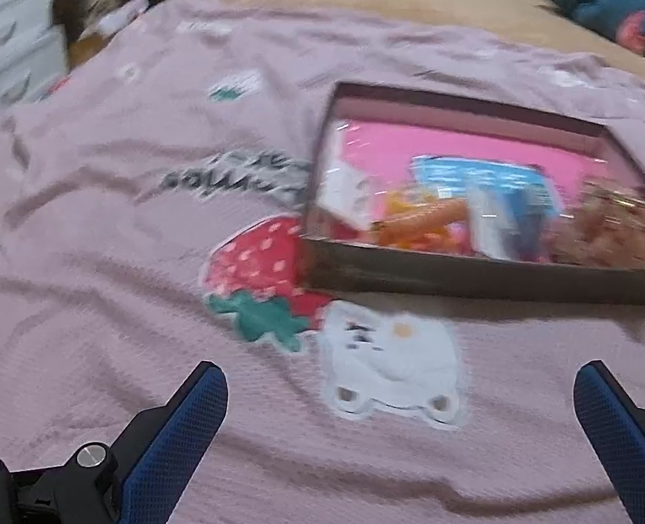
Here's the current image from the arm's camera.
the bright pink floor at x=375, y=150 distance to camera (millimetres): 367
larger camera distance the spot at x=517, y=518 or the white card at x=347, y=190: white card at x=347, y=190
the spot at x=87, y=14 range from camera (millimetres): 1253
camera depth of the spot at x=543, y=354 (millimetres): 218
camera range to the spot at x=378, y=494 (millimetres): 167
